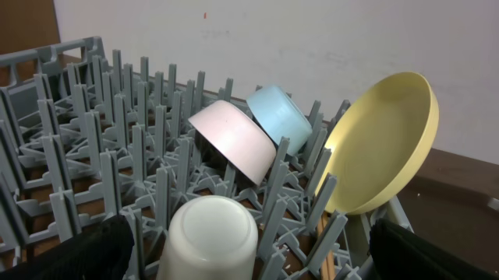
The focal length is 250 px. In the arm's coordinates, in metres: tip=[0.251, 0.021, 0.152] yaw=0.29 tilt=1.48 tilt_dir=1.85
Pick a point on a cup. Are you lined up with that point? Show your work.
Cup: at (208, 238)
Where the gripper would land if lowered vertically: below the picture
Gap right in the picture ≈ -0.013 m
Gap up in the picture ≈ 0.036 m
Picture right, in the arm's axes = (cos(yaw), sin(yaw)) = (cos(0.29), sin(0.29)) = (0.958, 0.286)
Picture up, in the arm's axes = (-sin(yaw), cos(yaw)) = (-0.286, 0.958)
Move = gap right * picture right + gap up * picture up = -0.013 * (0.958, 0.286) + 0.036 * (-0.286, 0.958) = (-0.023, 0.031) m
New position = tip + move = (0.251, 0.021) + (-0.023, 0.031) = (0.228, 0.052) m
Length of the move = sqrt((-0.023)^2 + 0.031^2) = 0.039 m
Lined up (within 0.02 m)? 0.039 >= 0.02, so no
